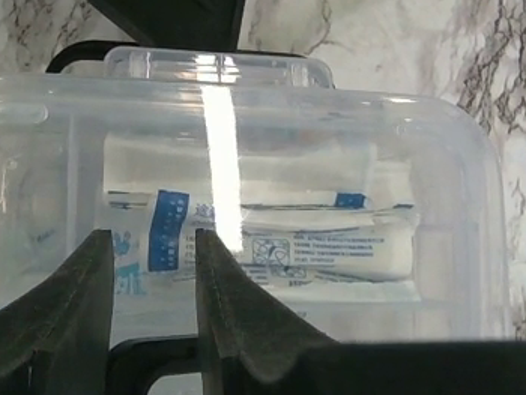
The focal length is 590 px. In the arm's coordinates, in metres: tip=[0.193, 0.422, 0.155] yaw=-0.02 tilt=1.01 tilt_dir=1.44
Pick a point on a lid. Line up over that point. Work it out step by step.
Lid: at (373, 140)
Spot straight below the gripper: (149, 243)
Gap right in the image ≈ 0.068 m
Gap up in the image ≈ 0.030 m
Image right, in the arm's axes = (cos(yaw), sin(yaw)) = (cos(-0.02), sin(-0.02)) = (1.000, -0.020)
Image up, in the arm's axes = (-sin(yaw), cos(yaw)) = (0.020, 1.000)
Move = gap right × image right + gap up × image up = 0.068 × (1.000, -0.020) + 0.030 × (0.020, 1.000) = (0.069, 0.029) m
Goal = tip + move = (0.193, 0.422) + (0.069, 0.029) = (0.262, 0.451) m
Distance to move = √(0.069² + 0.029²) = 0.075 m
Lined up to begin with (within 0.02 m)? 0.075 ≥ 0.02, so no
